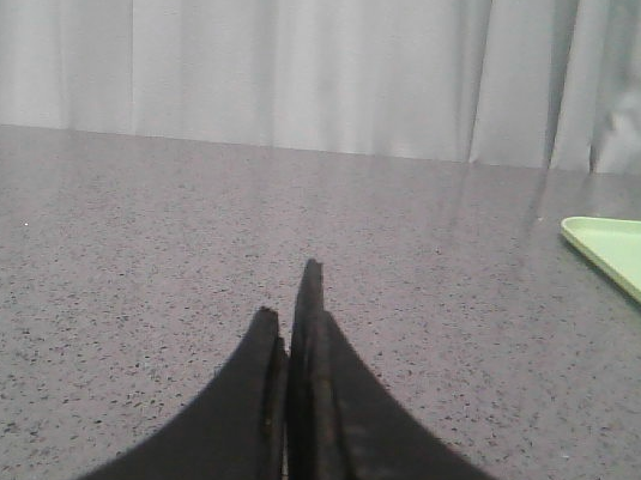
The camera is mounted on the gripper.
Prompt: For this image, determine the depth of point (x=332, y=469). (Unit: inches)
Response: 2.8 inches

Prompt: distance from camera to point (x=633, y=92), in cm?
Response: 76.0 centimetres

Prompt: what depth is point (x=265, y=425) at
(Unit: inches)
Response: 3.1 inches

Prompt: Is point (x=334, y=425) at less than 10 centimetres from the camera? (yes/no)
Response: yes

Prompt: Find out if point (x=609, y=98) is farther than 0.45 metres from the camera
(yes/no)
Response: yes

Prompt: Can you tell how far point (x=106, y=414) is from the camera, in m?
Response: 0.250 metres

